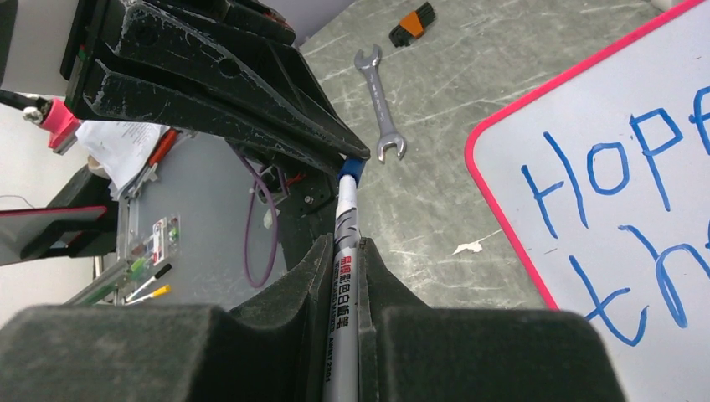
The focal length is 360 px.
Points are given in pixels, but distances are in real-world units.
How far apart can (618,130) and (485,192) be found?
89mm

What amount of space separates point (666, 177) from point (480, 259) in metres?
0.200

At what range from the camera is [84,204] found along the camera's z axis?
1.002 m

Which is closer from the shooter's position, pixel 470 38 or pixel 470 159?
pixel 470 159

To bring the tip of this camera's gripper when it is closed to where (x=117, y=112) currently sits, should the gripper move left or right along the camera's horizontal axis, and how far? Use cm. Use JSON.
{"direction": "left", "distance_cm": 9.6}

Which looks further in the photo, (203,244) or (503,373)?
(203,244)

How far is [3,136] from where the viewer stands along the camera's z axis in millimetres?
2323

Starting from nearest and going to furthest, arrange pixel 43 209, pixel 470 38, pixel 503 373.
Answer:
pixel 503 373 → pixel 470 38 → pixel 43 209

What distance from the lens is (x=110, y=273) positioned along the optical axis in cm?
75.6

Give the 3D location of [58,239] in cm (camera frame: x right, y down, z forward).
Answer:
(-83.8, 11.2, 99.2)

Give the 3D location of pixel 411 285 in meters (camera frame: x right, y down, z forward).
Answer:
(0.059, 0.101, 0.430)

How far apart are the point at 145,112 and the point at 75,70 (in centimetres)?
2.9

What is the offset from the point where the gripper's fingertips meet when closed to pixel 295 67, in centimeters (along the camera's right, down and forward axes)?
(-3.3, -9.6, 6.4)

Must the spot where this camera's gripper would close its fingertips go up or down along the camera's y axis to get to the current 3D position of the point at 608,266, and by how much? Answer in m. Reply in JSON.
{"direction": "down", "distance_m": 0.026}

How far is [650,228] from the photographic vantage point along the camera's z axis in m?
0.230

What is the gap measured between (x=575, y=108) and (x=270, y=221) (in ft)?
1.514

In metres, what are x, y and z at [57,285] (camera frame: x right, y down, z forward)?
(-1.708, 0.482, 2.016)

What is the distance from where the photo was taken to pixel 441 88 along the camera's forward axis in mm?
498

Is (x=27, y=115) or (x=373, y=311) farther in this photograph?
(x=27, y=115)

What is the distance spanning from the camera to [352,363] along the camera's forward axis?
0.286 ft

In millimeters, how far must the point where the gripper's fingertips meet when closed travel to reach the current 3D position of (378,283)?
58

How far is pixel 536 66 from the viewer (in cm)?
43.6

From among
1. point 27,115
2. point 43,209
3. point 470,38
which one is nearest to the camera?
point 470,38

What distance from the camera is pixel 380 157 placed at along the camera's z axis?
50.8cm

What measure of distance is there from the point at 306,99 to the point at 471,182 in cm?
28.2

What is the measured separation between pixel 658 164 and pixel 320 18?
0.632 metres

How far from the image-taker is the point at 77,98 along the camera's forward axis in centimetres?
14.8
